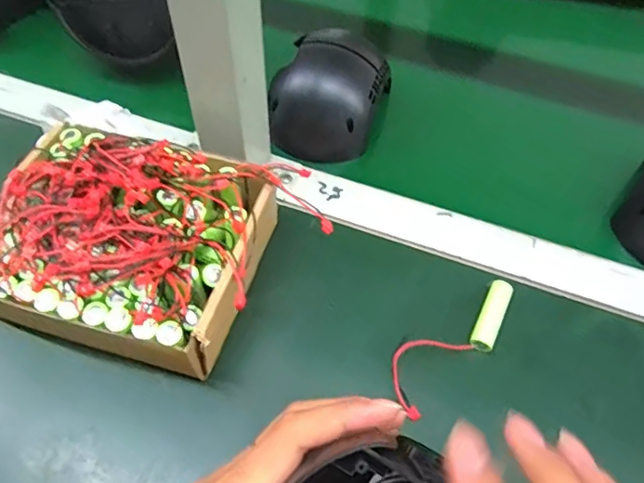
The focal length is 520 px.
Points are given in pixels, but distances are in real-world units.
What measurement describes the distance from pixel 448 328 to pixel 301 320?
9.9 cm

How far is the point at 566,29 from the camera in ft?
2.083

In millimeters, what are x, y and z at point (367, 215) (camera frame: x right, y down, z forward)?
(36, -21, 409)

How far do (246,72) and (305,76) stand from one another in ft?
0.335

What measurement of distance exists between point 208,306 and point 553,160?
0.376 meters

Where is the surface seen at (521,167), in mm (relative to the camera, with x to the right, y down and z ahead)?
(196, -72, 512)

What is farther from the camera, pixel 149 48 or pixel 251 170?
pixel 149 48

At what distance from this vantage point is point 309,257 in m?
0.381

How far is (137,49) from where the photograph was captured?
0.457 m

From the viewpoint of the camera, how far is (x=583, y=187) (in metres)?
0.493

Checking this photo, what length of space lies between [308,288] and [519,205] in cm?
25.8

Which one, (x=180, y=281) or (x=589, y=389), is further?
(x=589, y=389)

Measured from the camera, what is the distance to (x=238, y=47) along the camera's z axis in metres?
0.318

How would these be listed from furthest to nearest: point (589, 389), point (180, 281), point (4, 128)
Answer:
point (4, 128)
point (589, 389)
point (180, 281)

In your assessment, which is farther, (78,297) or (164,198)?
(164,198)

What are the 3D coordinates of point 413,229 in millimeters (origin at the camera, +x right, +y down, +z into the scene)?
(70, -9, 401)

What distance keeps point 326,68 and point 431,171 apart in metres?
0.157

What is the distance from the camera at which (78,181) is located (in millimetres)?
322

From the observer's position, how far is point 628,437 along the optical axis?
32.0cm

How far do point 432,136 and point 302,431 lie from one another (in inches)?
14.51

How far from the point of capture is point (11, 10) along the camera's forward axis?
1.728 feet

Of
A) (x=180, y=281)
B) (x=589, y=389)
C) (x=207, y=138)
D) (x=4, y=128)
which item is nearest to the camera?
(x=180, y=281)

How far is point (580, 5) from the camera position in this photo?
0.625 meters
